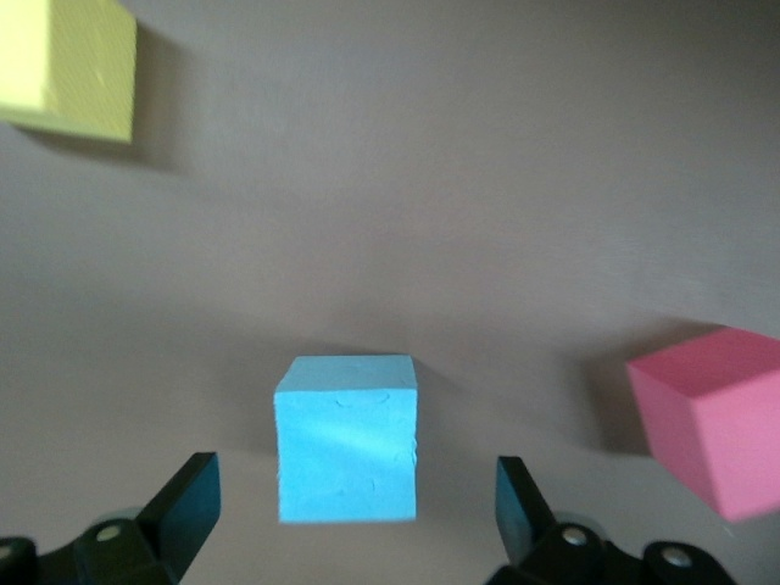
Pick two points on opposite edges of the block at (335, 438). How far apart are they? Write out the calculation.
Physical size: about 5.9 cm
Endpoints: (276, 440), (415, 437)
Apparent size = sqrt((415 - 276)^2 + (440 - 437)^2) = 139 px
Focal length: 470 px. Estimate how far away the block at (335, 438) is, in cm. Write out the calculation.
Distance from the camera = focal length * physical size / apparent size = 470 * 5.9 / 139 = 19.9 cm
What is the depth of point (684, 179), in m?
0.24
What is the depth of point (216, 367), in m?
0.25
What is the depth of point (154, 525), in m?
0.11
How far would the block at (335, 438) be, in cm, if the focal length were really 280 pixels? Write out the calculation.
Distance from the camera = focal length * physical size / apparent size = 280 * 5.9 / 139 = 11.9 cm
